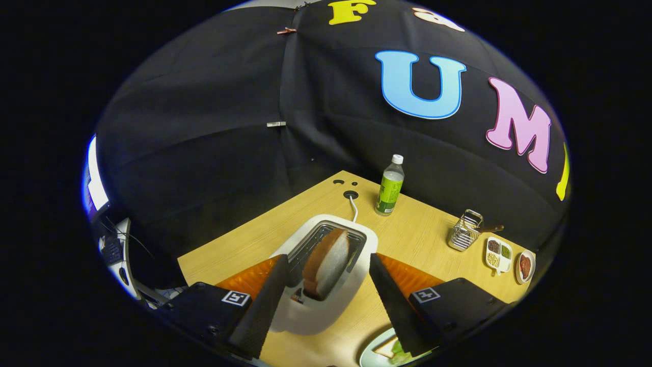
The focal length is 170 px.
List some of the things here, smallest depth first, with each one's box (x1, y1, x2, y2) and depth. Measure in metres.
- white divided dish: [269, 214, 378, 335], 0.132 m
- bread slice: [302, 228, 349, 300], 0.138 m
- metal wire basket: [448, 209, 483, 251], 0.355 m
- green plastic bottle: [375, 154, 404, 216], 0.446 m

